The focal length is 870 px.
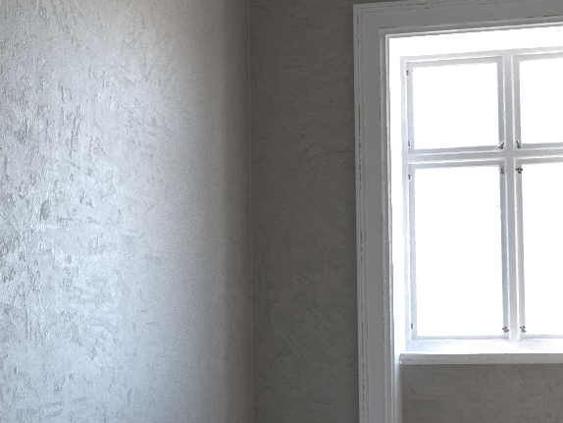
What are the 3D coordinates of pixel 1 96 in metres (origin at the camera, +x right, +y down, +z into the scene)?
(-0.91, -0.37, 3.07)

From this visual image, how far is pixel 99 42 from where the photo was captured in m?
3.71

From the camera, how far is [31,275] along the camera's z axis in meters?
3.16

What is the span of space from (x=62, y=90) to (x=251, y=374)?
2.35 metres

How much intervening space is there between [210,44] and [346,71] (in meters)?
0.86

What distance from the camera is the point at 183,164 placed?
14.5 feet

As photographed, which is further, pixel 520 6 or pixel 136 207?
pixel 520 6

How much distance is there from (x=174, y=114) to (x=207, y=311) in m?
1.03

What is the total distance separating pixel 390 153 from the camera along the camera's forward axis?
510 centimetres

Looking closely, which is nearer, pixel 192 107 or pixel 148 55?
pixel 148 55

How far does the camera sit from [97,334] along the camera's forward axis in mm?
3553

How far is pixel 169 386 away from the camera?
13.6ft

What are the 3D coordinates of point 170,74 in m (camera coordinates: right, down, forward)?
(-0.52, -0.65, 4.34)

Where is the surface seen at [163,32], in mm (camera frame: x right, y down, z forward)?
(-545, -836, 4292)

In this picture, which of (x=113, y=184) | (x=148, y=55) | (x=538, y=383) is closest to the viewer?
(x=113, y=184)

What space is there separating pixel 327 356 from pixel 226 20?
79.0 inches

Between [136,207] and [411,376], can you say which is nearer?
[136,207]

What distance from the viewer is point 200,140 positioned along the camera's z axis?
4.65m

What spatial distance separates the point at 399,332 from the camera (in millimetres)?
5136

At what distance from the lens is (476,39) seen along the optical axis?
5152 millimetres

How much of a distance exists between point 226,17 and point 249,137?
2.35ft

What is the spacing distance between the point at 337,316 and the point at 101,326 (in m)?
1.84

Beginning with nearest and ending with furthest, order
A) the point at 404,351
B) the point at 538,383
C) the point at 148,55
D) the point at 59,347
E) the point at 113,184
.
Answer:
the point at 59,347 → the point at 113,184 → the point at 148,55 → the point at 538,383 → the point at 404,351
